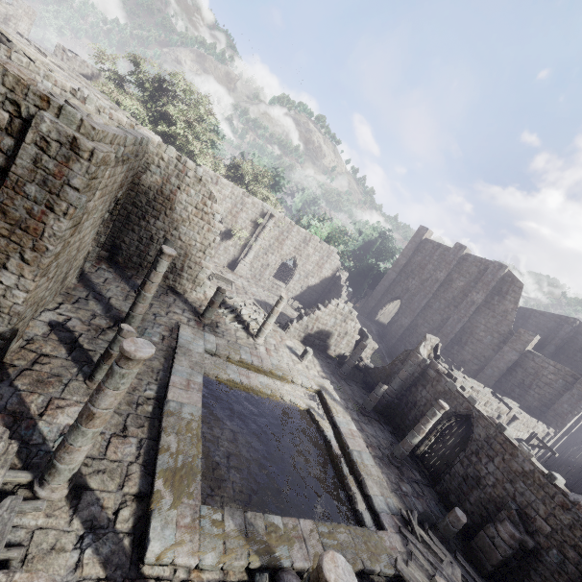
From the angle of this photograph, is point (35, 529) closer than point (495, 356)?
Yes

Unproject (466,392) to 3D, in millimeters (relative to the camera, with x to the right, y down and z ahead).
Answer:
(9866, 5704, 17055)

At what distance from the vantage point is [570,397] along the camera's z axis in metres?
21.7

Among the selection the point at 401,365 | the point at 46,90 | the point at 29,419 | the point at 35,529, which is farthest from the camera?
the point at 401,365

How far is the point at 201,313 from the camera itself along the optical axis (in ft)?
59.0

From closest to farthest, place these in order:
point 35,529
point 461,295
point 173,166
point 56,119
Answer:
1. point 35,529
2. point 56,119
3. point 173,166
4. point 461,295

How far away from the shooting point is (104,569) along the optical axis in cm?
600

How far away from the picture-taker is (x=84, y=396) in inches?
358

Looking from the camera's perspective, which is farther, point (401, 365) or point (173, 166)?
point (401, 365)

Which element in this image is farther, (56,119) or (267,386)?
(267,386)

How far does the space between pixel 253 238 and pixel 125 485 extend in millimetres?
23079

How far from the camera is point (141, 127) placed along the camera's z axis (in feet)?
51.3

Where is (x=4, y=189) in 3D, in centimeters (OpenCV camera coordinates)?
(-623, -220, 682)

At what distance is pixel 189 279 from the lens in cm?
1911

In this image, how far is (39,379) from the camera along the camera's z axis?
8787 mm

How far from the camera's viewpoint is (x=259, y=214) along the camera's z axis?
28.1 m

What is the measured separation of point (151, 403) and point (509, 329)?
2821 centimetres

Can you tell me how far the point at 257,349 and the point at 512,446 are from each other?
520 inches

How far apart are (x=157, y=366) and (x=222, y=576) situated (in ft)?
23.2

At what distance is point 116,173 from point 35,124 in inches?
225

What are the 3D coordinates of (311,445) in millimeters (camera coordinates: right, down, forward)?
(914, 6761, 13409)

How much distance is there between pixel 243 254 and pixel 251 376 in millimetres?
15684

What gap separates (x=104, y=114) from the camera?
49.1 ft
